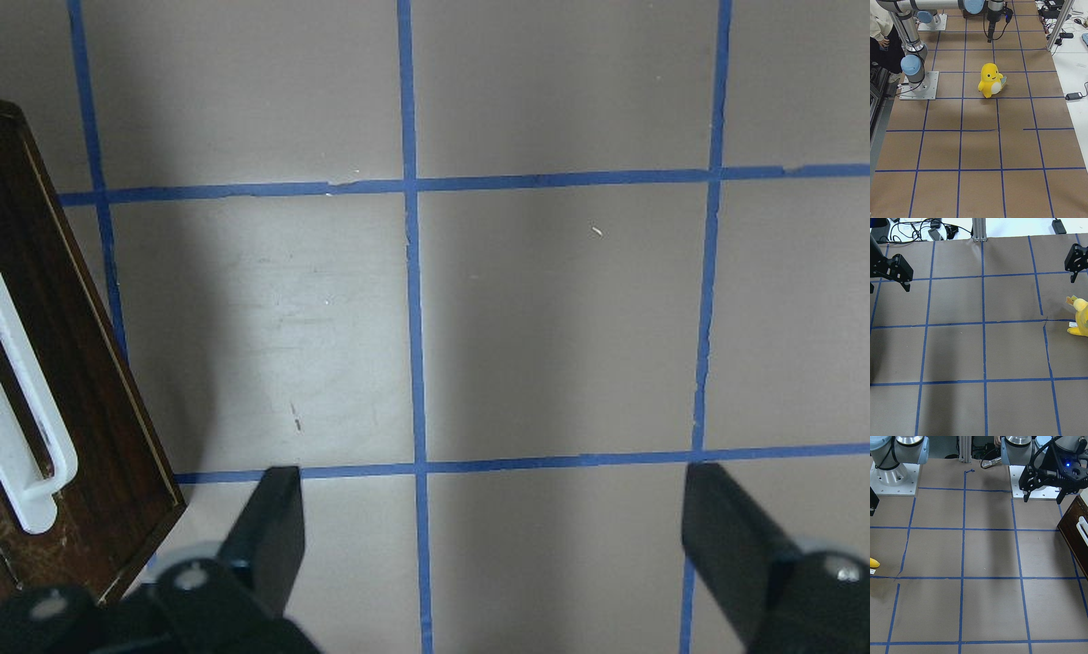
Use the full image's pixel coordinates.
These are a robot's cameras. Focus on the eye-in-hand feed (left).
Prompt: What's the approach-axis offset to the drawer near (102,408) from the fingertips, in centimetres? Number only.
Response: 28.3

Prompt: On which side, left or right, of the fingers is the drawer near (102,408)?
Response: left

